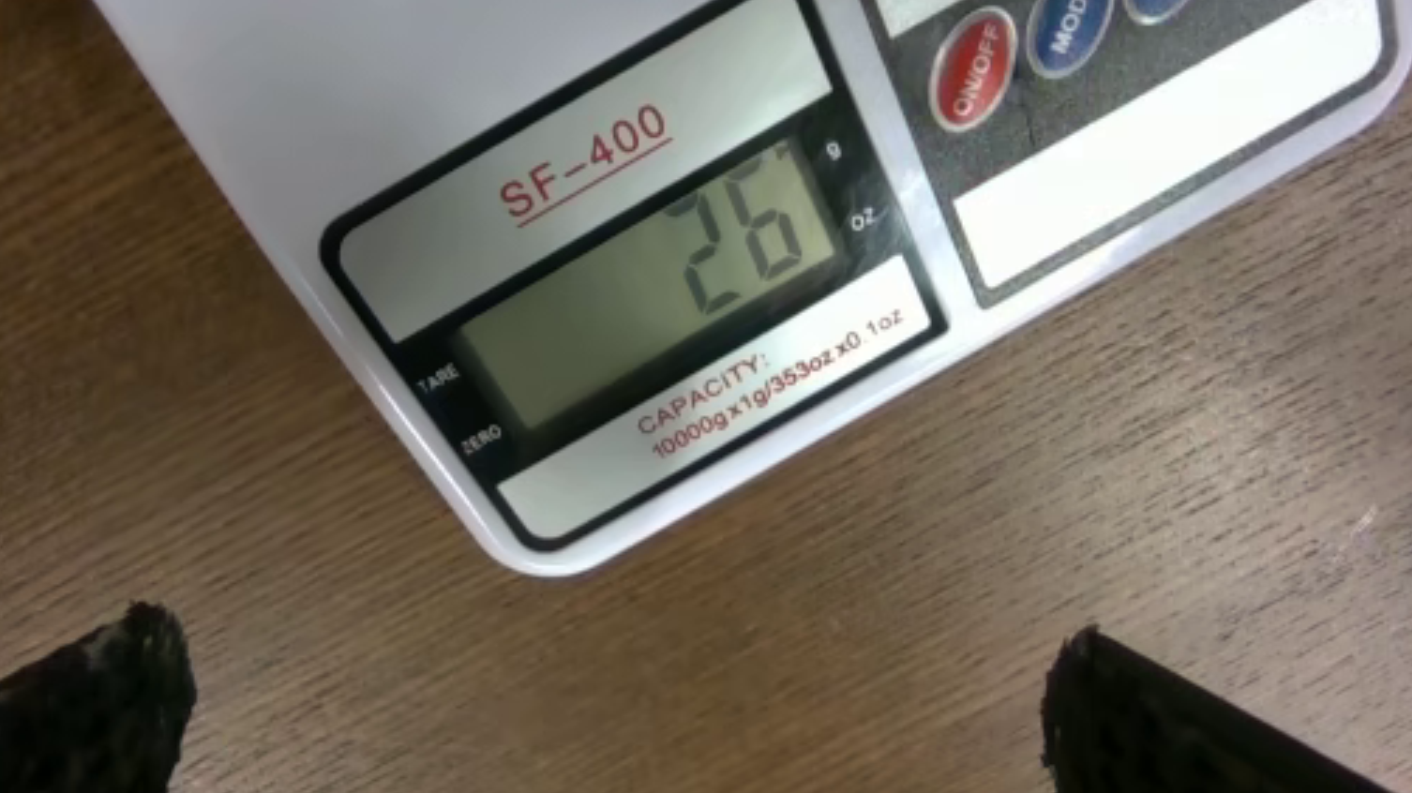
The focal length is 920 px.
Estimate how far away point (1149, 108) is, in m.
0.124
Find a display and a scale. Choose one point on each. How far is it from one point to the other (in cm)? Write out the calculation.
Display: at (735, 240), depth ≈ 12.1 cm
Scale: at (679, 125), depth ≈ 11.4 cm
Offset across the image ≈ 1.6 cm
Depth offset = 12.1 − 11.4 = 0.7 cm
Distance = √(offset across the image² + depth offset²) = √(1.6² + 0.7²) = 1.7 cm
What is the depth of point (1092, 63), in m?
0.121
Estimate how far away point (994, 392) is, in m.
0.152
